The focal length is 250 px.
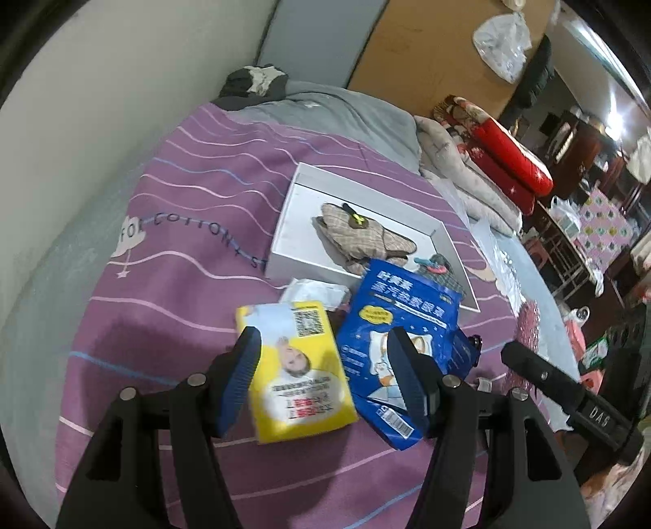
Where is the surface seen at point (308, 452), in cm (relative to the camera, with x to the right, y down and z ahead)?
(-1.0, 12.3, 13.4)

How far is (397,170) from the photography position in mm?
481

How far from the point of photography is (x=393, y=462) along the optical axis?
0.14m

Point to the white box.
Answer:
[284,236]

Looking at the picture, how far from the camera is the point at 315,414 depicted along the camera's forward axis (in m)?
0.14

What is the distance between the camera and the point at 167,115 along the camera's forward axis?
1.317 ft

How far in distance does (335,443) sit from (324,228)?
0.754ft

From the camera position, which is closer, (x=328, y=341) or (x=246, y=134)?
(x=328, y=341)

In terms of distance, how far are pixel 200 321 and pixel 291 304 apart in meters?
0.07

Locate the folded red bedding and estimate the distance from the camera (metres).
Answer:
(508, 159), 0.628 metres

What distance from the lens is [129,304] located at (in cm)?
12.5

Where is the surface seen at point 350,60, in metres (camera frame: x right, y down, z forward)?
(0.118, -0.904, 0.809)

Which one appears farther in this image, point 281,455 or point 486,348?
point 486,348

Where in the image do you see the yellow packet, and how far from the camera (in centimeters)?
[296,366], 15.6 centimeters

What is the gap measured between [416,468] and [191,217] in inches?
10.93

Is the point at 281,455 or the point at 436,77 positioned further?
the point at 436,77

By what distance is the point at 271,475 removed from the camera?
4.46 inches

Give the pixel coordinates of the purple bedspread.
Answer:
(195,212)

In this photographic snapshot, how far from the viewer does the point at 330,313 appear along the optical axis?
223 mm

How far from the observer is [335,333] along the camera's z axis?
0.20 meters

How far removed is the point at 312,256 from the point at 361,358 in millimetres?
137
